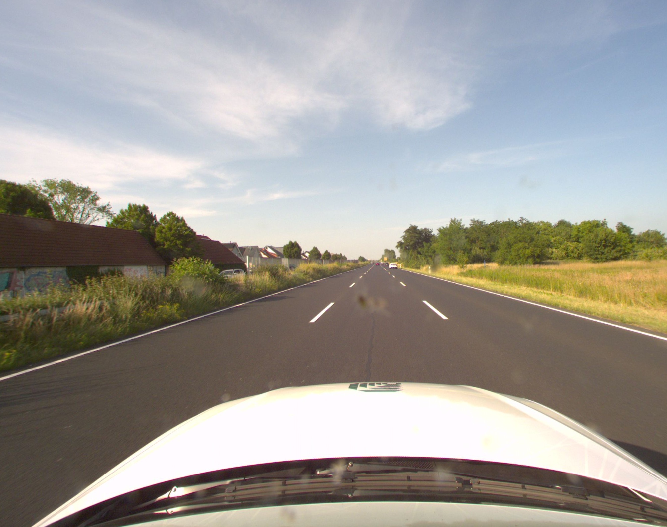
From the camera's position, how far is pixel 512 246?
51622 mm

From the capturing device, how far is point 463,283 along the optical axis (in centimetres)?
2112

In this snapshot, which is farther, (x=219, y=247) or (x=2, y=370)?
(x=219, y=247)

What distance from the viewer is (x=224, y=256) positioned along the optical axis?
2243 inches

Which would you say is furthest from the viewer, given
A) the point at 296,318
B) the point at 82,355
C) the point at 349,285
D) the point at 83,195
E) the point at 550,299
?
the point at 83,195

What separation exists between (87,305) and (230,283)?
278 inches

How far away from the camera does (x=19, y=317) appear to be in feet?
21.8

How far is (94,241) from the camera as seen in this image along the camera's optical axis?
3375cm

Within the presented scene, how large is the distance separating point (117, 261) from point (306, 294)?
2625 cm

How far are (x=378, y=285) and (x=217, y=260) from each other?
1522 inches

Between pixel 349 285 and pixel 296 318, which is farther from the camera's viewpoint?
pixel 349 285

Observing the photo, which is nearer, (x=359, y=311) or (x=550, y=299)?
(x=359, y=311)

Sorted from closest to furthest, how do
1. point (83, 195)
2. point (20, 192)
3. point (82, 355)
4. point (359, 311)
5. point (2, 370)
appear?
1. point (2, 370)
2. point (82, 355)
3. point (359, 311)
4. point (20, 192)
5. point (83, 195)

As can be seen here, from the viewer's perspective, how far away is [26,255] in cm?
2656

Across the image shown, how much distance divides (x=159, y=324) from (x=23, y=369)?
3.51 m

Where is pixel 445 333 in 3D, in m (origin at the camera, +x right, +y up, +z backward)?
(2.40, -1.45, -6.56)

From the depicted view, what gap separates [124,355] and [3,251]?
27.1 meters

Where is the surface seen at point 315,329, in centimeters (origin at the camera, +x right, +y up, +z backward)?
(-35, -151, -763)

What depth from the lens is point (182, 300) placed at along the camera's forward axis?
10.7m

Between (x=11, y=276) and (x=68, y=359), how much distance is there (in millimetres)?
25953

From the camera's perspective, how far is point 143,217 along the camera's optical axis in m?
42.6

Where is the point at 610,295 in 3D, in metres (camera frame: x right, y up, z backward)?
(12.66, -1.44, -13.27)

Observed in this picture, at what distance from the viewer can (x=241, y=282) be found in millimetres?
15962
